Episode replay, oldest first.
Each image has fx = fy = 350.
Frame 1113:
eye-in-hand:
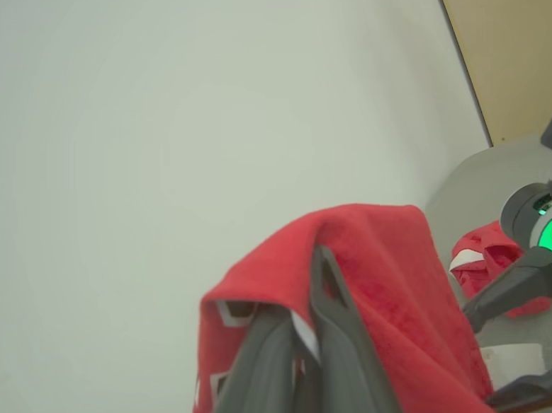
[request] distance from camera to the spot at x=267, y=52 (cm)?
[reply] Roughly 63.2 cm.
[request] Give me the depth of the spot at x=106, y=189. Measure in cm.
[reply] Depth: 43.8 cm.
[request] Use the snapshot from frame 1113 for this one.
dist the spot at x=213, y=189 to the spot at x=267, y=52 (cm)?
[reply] approx 28.3 cm
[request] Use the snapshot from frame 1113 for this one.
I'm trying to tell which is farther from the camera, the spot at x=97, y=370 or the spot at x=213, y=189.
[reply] The spot at x=213, y=189 sits farther back.
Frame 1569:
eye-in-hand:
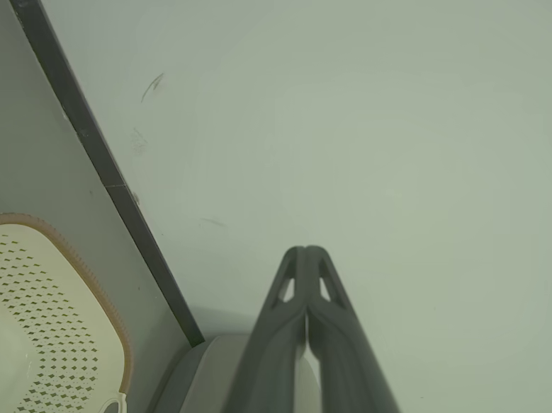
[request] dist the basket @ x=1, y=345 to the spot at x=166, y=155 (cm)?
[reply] Close to 35.2 cm.
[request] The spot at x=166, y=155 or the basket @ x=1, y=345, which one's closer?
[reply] I'd say the basket @ x=1, y=345.
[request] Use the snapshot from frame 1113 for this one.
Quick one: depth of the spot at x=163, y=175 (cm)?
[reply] I'd estimate 48.9 cm.
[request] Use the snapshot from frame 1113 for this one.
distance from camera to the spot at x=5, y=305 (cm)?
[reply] I'd estimate 36.2 cm.
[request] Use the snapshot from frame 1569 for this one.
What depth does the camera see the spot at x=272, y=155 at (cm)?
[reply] Looks like 57.8 cm.
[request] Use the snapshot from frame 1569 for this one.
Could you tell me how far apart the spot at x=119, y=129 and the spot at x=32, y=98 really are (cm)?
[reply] About 12.7 cm, straight-line.
